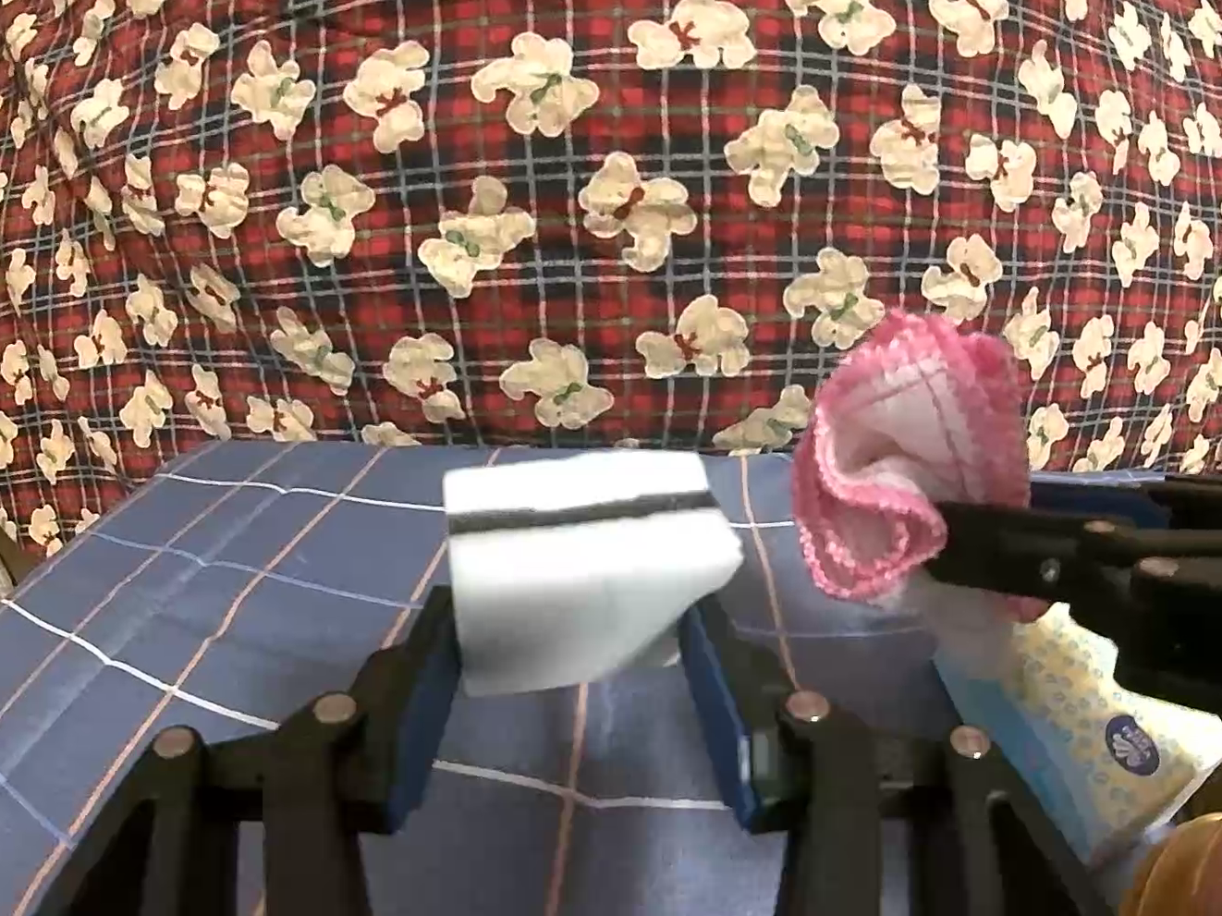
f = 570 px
- Where in the image can you see any cloth?
- <910, 498>
- Find the red plaid bear-print blanket and give the pixel.
- <589, 148>
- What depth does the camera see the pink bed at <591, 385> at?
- This photo doesn't show any pink bed.
- Find a blue checked tablecloth and give the pixel.
- <219, 592>
